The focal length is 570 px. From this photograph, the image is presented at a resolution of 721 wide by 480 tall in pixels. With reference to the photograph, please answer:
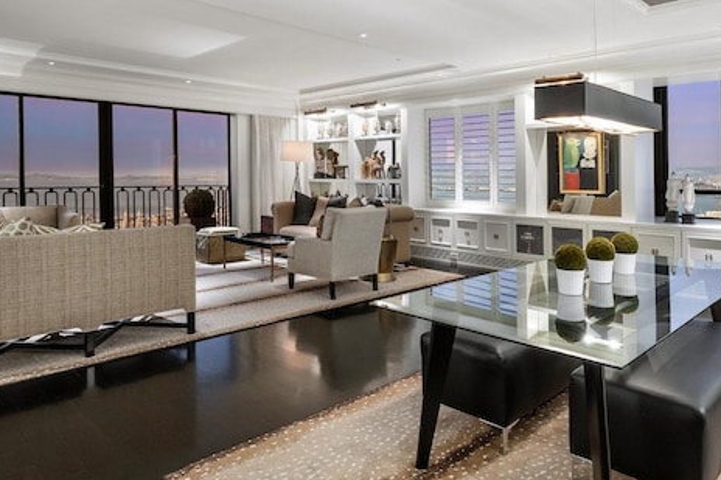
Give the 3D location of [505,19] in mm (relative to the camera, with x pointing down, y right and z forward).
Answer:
(-1790, 1184, 4641)

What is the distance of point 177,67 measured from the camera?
7.56 metres

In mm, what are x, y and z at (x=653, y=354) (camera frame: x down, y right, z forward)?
(476, 1212, 2299)

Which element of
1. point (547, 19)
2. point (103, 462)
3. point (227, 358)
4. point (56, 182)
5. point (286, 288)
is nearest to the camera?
point (103, 462)

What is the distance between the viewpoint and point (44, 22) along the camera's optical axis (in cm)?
549

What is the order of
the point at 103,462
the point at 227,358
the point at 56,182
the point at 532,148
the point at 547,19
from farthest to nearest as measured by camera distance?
the point at 56,182 > the point at 532,148 > the point at 547,19 > the point at 227,358 > the point at 103,462

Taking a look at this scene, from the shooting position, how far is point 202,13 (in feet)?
16.8

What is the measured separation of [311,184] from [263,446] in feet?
26.2

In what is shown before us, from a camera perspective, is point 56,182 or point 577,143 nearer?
point 577,143

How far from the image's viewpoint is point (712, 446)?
1.86 meters

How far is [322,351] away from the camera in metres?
3.95

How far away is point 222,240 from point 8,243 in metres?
3.93

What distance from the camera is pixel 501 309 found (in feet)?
7.89

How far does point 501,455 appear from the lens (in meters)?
2.41

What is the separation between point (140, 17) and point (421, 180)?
4.43m

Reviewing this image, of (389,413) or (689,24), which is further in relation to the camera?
(689,24)

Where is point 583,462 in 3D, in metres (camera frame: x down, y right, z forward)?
(0.88, 0.89, 2.21)

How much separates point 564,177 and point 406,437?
5.40 m

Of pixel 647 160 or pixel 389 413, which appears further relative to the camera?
pixel 647 160

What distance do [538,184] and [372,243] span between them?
2665mm

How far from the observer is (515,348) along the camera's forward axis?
2525 mm

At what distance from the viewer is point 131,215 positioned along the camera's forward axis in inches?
359

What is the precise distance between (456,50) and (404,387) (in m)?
3.81
